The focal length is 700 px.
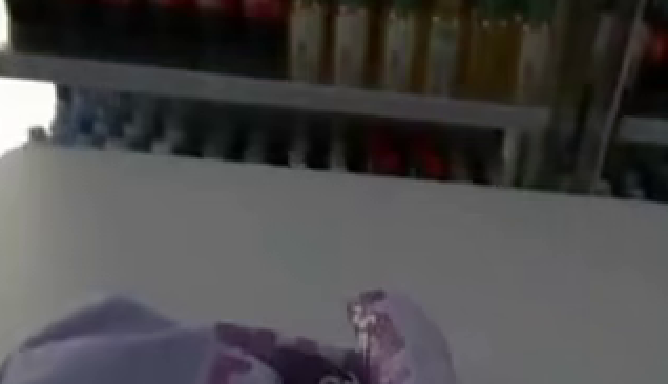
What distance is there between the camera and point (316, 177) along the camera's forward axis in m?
0.620

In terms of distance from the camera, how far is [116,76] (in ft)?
3.717

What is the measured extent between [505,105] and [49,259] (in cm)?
84.4

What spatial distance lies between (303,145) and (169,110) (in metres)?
0.259

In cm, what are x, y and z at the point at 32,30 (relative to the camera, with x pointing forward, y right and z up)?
(114.3, -46.2, 24.4)

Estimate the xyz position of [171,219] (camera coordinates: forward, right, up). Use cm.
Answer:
(52.8, -12.0, -2.2)

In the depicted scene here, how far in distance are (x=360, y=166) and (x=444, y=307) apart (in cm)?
81.4

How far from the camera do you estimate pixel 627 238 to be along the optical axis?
561 mm

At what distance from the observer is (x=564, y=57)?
44.11 inches

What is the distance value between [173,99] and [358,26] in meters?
0.431

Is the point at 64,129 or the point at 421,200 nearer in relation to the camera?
the point at 421,200

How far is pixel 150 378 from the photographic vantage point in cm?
28.4

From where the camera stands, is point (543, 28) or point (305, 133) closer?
point (543, 28)

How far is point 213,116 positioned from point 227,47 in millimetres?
251

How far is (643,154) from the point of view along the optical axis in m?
1.373

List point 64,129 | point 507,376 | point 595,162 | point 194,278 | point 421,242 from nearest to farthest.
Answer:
point 507,376 → point 194,278 → point 421,242 → point 595,162 → point 64,129

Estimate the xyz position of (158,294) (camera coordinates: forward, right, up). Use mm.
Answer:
(435, -108, -64)

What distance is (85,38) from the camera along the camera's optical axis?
1.144 m

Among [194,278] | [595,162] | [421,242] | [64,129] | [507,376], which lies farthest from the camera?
[64,129]

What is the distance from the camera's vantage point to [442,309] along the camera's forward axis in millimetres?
443

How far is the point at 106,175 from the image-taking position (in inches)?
23.05

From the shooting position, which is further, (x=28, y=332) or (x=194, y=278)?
(x=194, y=278)

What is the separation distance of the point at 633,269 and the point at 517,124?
652 mm
